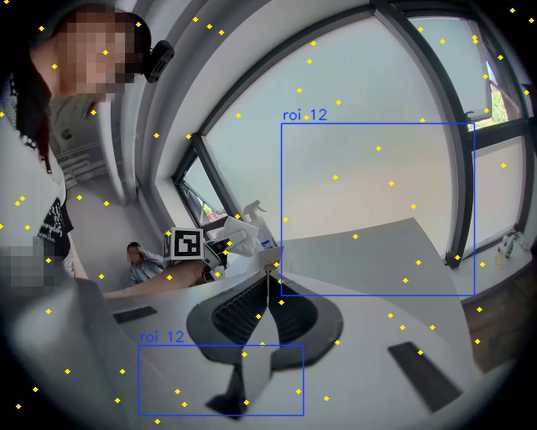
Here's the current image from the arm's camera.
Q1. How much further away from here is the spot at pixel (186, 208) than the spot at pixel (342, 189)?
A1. 91.7 cm.

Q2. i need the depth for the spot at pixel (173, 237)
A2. 20.8 cm.

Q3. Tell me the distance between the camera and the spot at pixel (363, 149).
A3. 53.5 cm.

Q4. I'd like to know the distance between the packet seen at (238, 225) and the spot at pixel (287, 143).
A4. 63.3 cm.

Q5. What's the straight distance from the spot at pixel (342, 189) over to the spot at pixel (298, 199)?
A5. 29.3 cm.

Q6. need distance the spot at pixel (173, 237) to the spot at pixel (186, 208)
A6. 170.3 cm.

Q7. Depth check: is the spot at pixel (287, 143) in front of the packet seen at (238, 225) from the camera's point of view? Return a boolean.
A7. False

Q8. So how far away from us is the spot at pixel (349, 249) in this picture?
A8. 35.3 cm.

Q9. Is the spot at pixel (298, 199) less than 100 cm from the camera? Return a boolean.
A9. True

